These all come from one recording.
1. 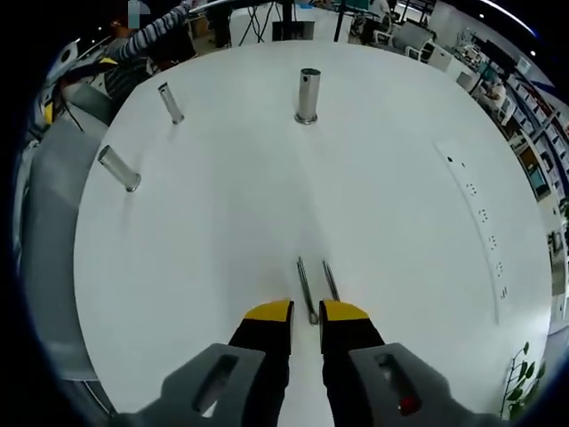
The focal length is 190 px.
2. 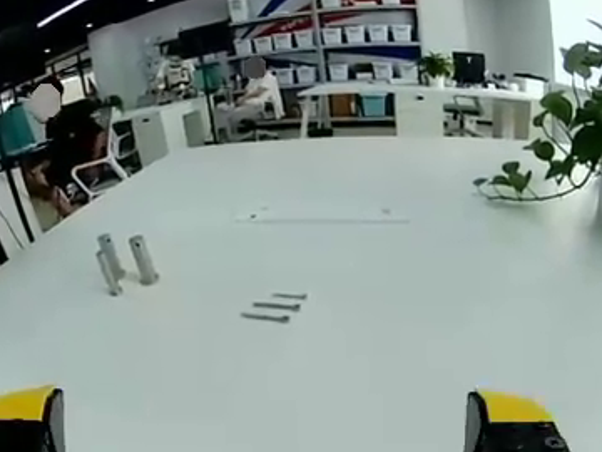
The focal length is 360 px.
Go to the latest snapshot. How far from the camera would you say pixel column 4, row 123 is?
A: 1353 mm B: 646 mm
A: 1353 mm
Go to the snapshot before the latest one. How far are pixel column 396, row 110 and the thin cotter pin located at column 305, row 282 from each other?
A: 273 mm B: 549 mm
A: 273 mm
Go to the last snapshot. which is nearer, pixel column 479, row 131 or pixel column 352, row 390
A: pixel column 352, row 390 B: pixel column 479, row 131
A: pixel column 352, row 390
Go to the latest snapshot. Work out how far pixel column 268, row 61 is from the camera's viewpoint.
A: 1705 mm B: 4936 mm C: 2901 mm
B: 4936 mm
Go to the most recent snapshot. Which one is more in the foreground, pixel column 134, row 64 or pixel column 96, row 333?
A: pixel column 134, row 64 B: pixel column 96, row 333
B: pixel column 96, row 333
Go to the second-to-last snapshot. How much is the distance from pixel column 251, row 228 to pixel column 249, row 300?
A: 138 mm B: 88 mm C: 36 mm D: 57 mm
D: 57 mm
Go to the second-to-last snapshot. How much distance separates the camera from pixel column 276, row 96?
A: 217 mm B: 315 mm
A: 217 mm
